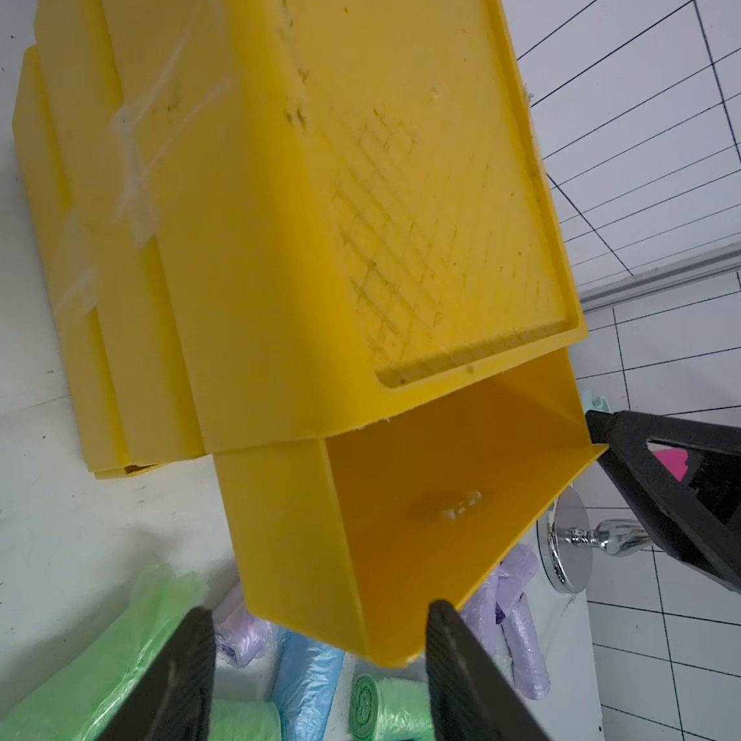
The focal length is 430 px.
the green roll @ (390, 703) side relative to gripper (left/right) ... Right
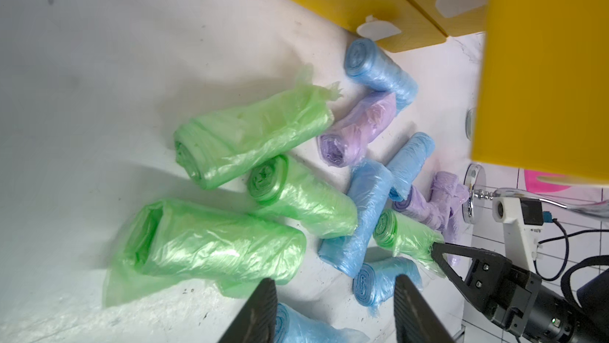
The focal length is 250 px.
the green roll @ (289, 194) side relative to gripper (left/right) ... Left
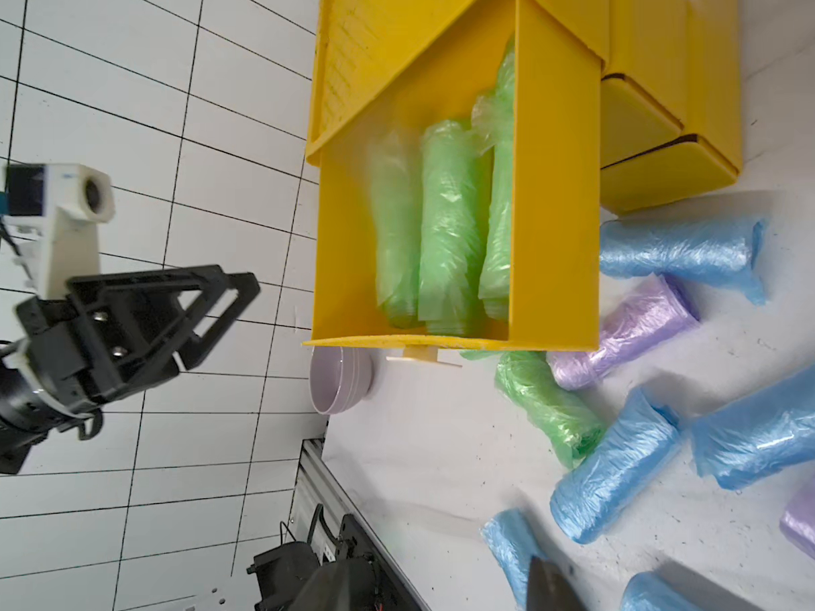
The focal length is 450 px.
the green roll @ (555, 408) side relative to gripper (left/right) ... Right
